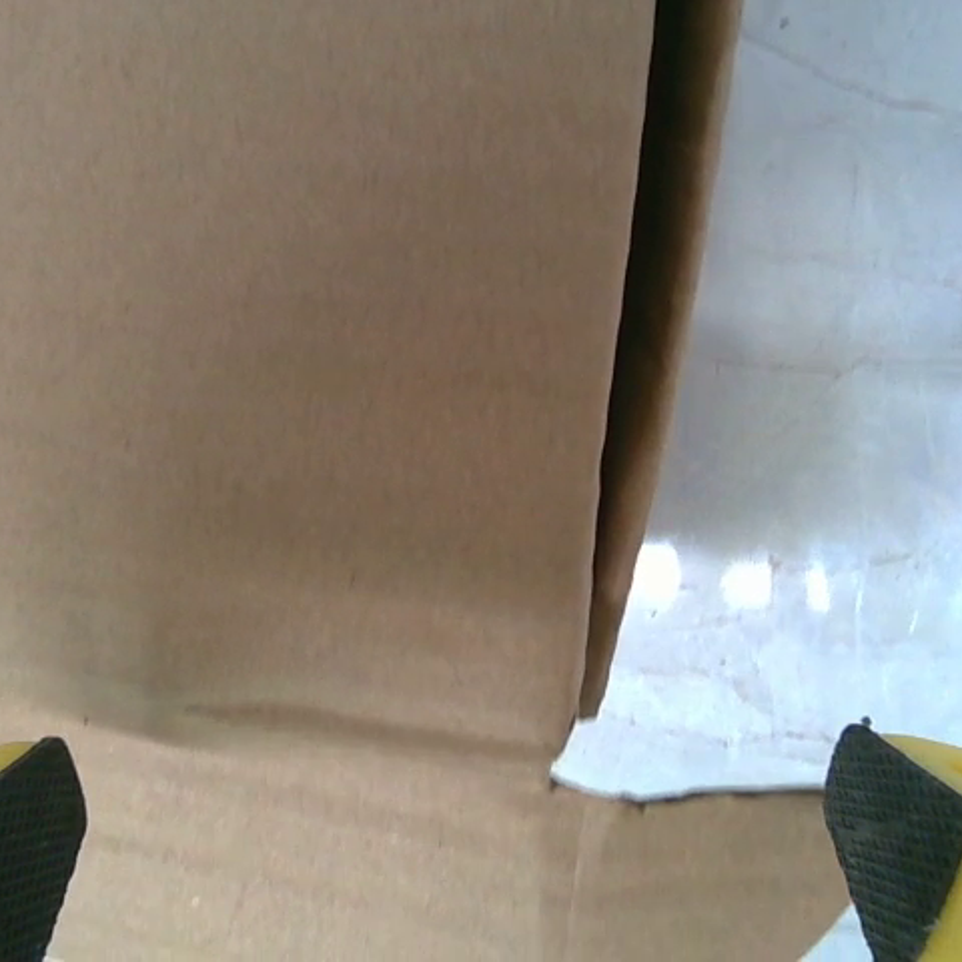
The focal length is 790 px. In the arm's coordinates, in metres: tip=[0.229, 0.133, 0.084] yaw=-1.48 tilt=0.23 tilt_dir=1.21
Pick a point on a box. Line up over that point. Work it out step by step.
Box: pixel (241, 381)
Where the gripper would land: (518, 546)
Gap right in the picture: about -0.054 m
Gap up in the picture: about 0.031 m
Picture right, in the arm's axes = (cos(yaw), sin(yaw)) = (cos(-1.48), sin(-1.48)) = (0.091, -0.996)
Picture up, in the arm's axes = (-sin(yaw), cos(yaw)) = (0.996, 0.091)
Move = gap right * picture right + gap up * picture up = -0.054 * (0.091, -0.996) + 0.031 * (0.996, 0.091) = (0.026, 0.057) m
Target = tip + move = (0.229, 0.133) + (0.026, 0.057) = (0.255, 0.190) m
Length of the move = sqrt(0.026^2 + 0.057^2) = 0.063 m
Lined up to begin with (within 0.02 m)? 0.063 >= 0.02, so no
